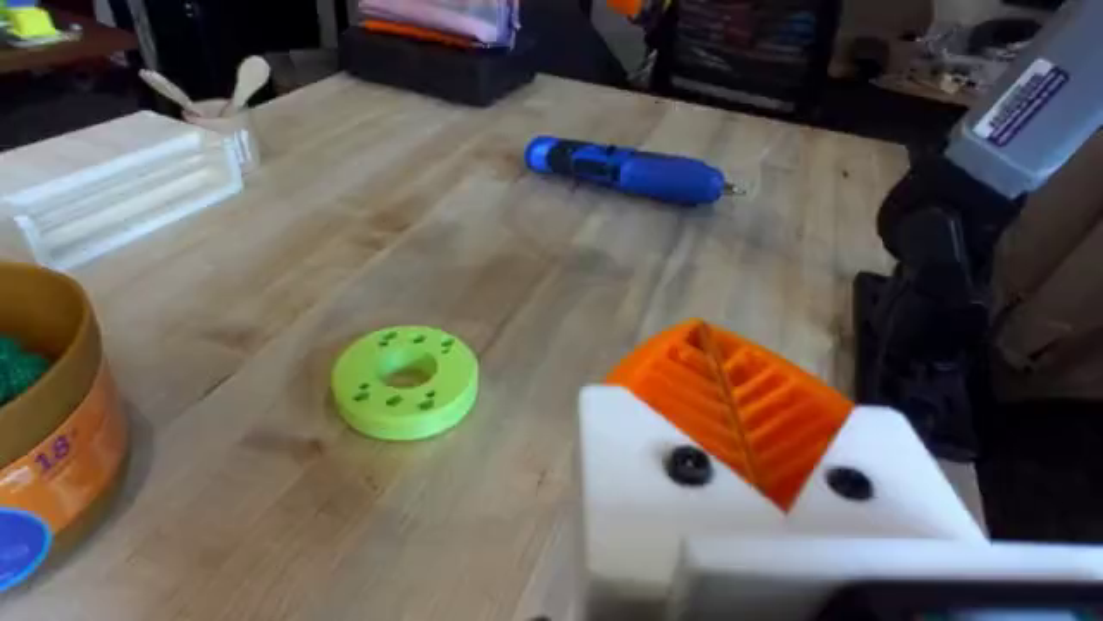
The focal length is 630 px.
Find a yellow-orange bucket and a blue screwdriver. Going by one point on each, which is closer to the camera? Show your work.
Yellow-orange bucket: at (71, 430), depth ≈ 27.0 cm
Blue screwdriver: at (624, 169), depth ≈ 64.6 cm
Compare the depths: 27.0 < 64.6
Closer to the camera: yellow-orange bucket
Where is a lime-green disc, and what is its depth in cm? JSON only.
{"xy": [405, 380], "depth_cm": 40.5}
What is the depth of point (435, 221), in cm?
58.5
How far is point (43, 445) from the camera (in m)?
0.26
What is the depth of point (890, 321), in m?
0.44
